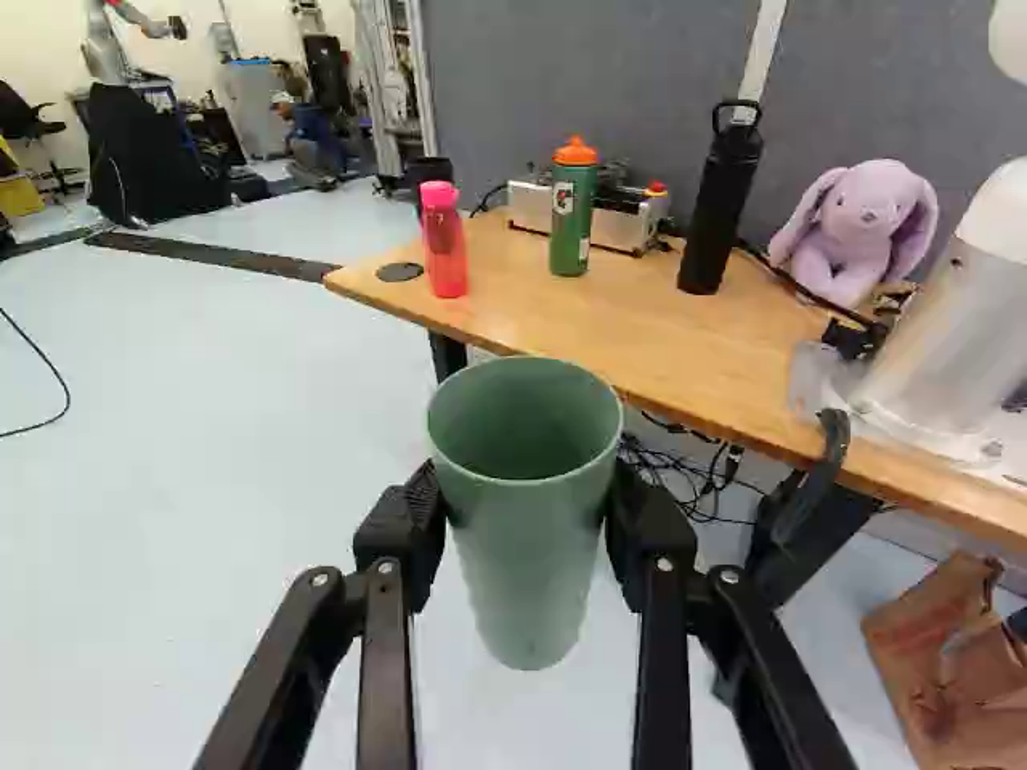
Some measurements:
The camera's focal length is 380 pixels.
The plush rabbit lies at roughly 55 cm from the camera.
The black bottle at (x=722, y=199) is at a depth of 56 cm.
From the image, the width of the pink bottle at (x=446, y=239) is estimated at 6 cm.
